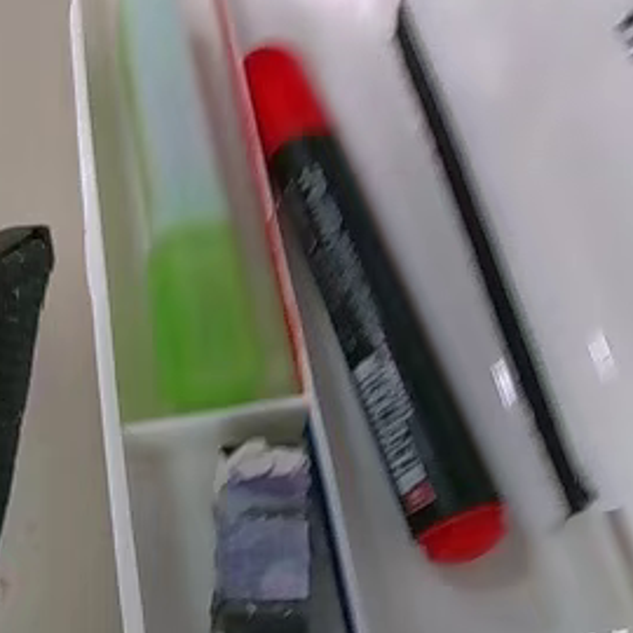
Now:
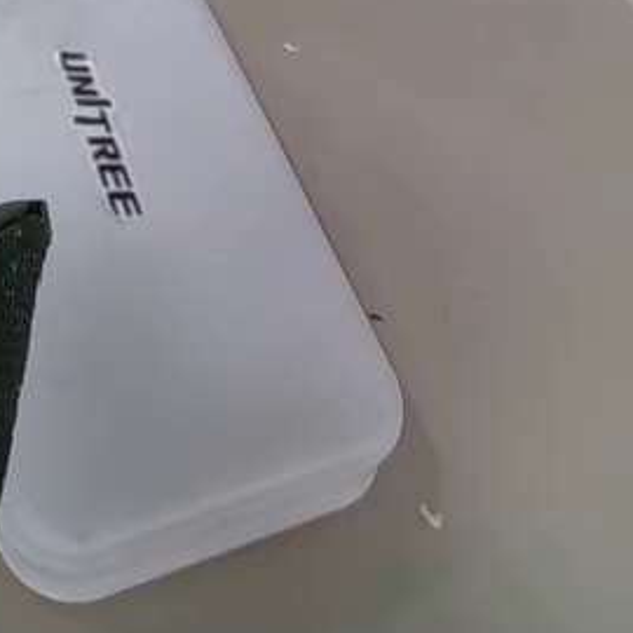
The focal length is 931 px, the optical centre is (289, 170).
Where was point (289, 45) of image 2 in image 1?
hidden
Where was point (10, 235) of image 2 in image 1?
on the gripper
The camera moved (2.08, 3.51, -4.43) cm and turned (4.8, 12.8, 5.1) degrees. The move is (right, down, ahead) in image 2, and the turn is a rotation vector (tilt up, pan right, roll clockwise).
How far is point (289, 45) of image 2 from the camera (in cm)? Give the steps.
In image 1: hidden, so can't triangulate
Estimated depth ≈ 27.6 cm
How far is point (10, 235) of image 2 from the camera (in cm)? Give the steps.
In image 1: it moves with the camera, so can't triangulate
Estimated depth ≈ 9.1 cm
